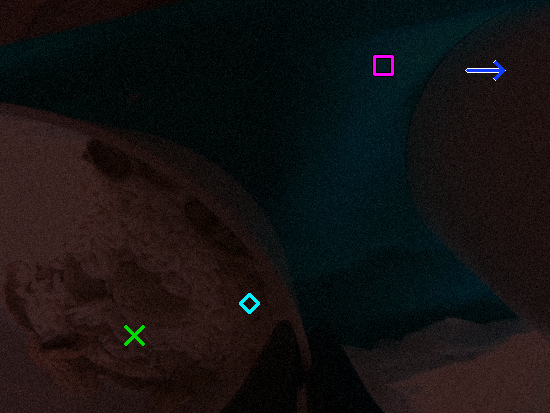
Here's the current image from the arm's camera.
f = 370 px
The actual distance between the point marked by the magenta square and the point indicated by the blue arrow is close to 3.2 centimetres.
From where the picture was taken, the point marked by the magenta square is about 9.5 centimetres away.
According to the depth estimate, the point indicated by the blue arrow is 7.0 centimetres from the camera.
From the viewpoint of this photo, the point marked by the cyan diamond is 11.2 centimetres away.
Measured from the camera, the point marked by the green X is 12.1 centimetres away.
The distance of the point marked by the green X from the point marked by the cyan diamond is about 4.0 centimetres.
